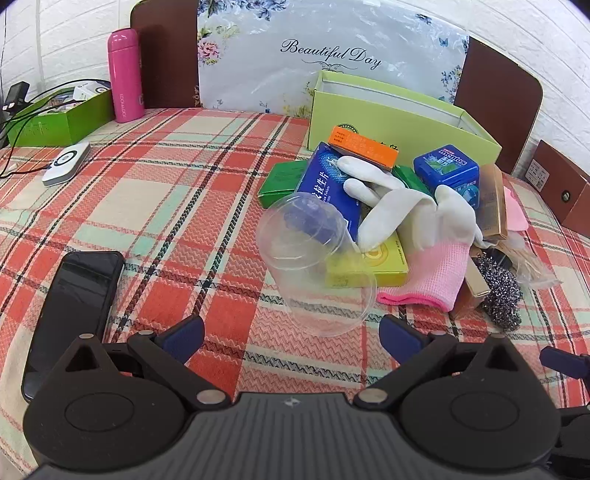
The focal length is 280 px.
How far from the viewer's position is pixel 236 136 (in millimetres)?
369

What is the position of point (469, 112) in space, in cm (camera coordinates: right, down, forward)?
(34.3, -26.3, 39.6)

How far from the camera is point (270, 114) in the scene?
45.9 centimetres

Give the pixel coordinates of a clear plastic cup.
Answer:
(314, 266)

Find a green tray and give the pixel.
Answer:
(59,119)

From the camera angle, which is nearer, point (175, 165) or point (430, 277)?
point (430, 277)

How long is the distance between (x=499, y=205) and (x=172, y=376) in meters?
0.308

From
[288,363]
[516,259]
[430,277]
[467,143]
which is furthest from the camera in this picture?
[467,143]

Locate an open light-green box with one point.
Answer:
(401, 119)

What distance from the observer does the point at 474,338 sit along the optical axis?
188mm

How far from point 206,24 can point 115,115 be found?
0.249 metres

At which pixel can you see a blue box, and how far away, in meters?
(331, 188), 0.218 meters

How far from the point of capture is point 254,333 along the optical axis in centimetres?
17.9

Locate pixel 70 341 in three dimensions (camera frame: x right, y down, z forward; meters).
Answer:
(-0.159, 0.066, 0.142)

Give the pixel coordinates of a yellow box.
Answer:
(368,270)

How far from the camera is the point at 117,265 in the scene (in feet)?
0.635

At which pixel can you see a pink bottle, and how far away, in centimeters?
(122, 74), 36.3 centimeters

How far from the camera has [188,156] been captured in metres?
0.325

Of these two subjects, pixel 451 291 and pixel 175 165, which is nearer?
pixel 451 291

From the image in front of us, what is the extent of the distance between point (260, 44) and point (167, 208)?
343 millimetres

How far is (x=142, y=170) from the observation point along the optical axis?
0.979 feet

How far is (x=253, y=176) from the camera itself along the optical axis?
305 millimetres

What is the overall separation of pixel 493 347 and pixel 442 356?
21 millimetres
